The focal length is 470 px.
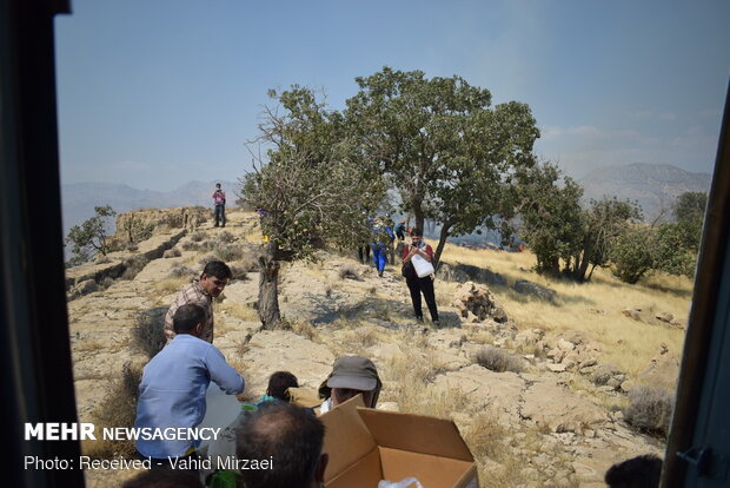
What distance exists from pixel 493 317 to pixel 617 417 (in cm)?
652

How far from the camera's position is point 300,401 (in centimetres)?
384

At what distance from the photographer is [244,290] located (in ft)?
42.5

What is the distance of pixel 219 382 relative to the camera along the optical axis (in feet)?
10.8

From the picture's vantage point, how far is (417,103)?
17.0 meters

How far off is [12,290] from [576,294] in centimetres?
2192

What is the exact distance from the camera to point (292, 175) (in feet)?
29.2

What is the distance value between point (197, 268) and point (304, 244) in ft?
28.8

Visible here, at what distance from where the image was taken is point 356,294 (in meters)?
13.9

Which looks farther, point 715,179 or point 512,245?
point 512,245

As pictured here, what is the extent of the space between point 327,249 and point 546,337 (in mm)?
6042

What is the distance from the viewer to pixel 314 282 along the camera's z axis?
14.6 m

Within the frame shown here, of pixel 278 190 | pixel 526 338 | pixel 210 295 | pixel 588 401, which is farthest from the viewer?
pixel 526 338

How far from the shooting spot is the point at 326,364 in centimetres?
783

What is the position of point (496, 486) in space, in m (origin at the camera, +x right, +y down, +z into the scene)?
(1.27, 2.33, 4.55)

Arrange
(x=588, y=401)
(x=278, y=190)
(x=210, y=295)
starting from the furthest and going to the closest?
(x=278, y=190)
(x=588, y=401)
(x=210, y=295)

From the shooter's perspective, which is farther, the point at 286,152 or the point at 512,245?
the point at 512,245

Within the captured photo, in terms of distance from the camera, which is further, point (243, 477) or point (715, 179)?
point (243, 477)

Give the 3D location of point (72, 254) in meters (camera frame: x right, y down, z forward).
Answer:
(-14.31, 0.49, 23.06)

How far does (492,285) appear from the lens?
20422 millimetres

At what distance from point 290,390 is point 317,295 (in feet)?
31.0

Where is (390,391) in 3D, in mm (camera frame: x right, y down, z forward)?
(367, 2140, 6828)

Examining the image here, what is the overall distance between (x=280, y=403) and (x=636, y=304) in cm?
1939
